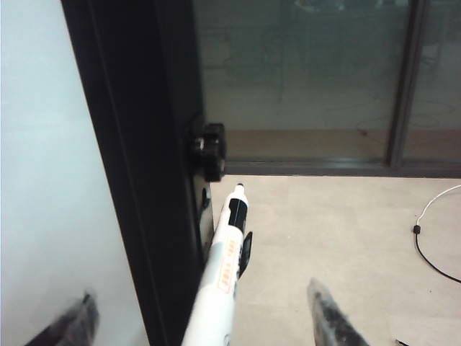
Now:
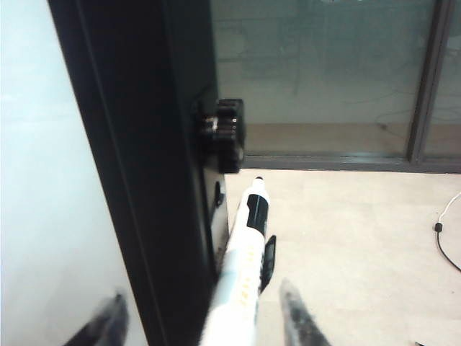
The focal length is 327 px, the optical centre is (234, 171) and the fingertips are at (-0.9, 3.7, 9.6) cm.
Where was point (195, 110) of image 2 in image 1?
[187, 133]
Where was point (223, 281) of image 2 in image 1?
[209, 267]
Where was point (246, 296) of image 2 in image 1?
[227, 277]
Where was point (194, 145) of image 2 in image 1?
[185, 160]
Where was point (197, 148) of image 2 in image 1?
[188, 162]
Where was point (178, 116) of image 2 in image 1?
[174, 139]
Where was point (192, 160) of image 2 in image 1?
[184, 171]
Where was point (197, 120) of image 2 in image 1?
[188, 140]
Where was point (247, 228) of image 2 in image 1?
[229, 226]
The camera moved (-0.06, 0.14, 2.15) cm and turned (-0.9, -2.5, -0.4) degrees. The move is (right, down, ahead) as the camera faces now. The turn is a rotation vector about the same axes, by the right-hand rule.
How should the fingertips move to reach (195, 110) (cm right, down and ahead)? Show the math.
Match in image 1: (187, 133)
Lens distortion: small
Without the rotation = (187, 133) rotated by (0.9, 2.5, 0.4) degrees = (202, 128)
Parallax in y = 128 - 110 = 18 px
Pixels from centre = 128 - 171 = -43 px
Depth = (focal length * move down - pixels from centre * move ahead) / parallax = (327 * 0.14 - (-43) * 2.15) / 18 = (45.78 - (-92.45)) / 18 = 138.23 / 18 = 7.7 cm
Right of the camera = (x - centre x) * depth / focal length = (195 - 234) * 7.7 / 327 = -0.9 cm
Down from the camera = (y - centre y) * depth / focal length = (110 - 171) * 7.7 / 327 = -1.4 cm
From the fingertips = (right, down, depth) - fingertips = (-0.9, -1.4, 7.7) - (-0.9, 3.7, 9.6) = (0.0, -5.1, -1.9) cm
Between the fingers? no
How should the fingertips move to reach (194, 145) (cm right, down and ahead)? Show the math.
Match in image 1: (185, 160)
Lens distortion: small
Without the rotation = (185, 160) rotated by (0.9, 2.5, 0.4) degrees = (200, 155)
Parallax in y = 155 - 145 = 10 px
Pixels from centre = 155 - 171 = -16 px
Depth = (focal length * move down - pixels from centre * move ahead) / parallax = (327 * 0.14 - (-16) * 2.15) / 10 = (45.78 - (-34.4)) / 10 = 80.18 / 10 = 8.0 cm
Right of the camera = (x - centre x) * depth / focal length = (194 - 234) * 8.0 / 327 = -1.0 cm
Down from the camera = (y - centre y) * depth / focal length = (145 - 171) * 8.0 / 327 = -0.6 cm
From the fingertips = (right, down, depth) - fingertips = (-1.0, -0.6, 8.0) - (-0.9, 3.7, 9.6) = (-0.1, -4.3, -1.6) cm
Between the fingers? no
